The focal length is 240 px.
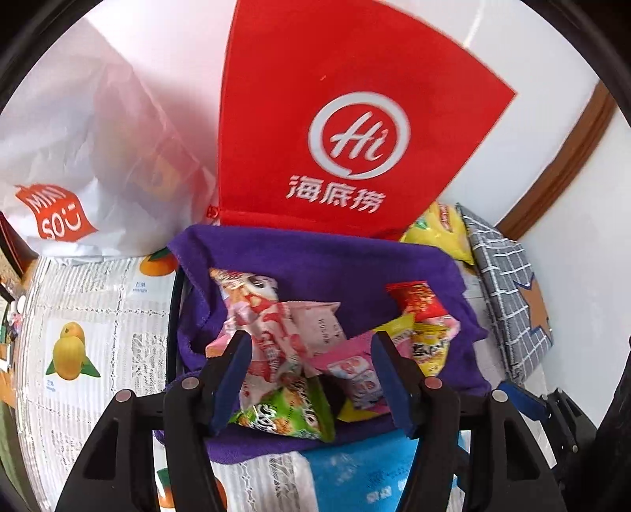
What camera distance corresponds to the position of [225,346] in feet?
0.567

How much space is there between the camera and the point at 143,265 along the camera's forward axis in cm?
22.3

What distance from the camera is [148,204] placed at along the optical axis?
173 mm

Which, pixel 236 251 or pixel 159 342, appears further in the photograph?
pixel 236 251

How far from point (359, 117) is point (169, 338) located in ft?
0.757

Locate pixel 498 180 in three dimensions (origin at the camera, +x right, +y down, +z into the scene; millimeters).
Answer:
(404, -201, 378)

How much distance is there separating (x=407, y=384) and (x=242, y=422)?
14.7 centimetres

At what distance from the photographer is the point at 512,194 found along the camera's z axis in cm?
41.7

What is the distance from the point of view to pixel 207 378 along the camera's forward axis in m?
0.076

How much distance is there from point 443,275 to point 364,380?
0.665 feet

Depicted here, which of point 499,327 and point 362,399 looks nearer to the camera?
point 362,399

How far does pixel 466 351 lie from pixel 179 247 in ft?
1.126

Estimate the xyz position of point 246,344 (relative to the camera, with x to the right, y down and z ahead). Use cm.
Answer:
(-3.1, 3.4, 11.0)

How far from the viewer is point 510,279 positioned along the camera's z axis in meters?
0.391

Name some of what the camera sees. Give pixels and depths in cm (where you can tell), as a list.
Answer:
- fruit-print tablecloth [99, 315]
- purple cloth [316, 256]: 27.9 cm
- pink-and-white packet [252, 311]: 17.8 cm

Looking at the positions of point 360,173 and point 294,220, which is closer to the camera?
point 360,173

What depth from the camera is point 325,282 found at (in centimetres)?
27.3

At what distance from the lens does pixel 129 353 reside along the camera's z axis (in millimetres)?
176
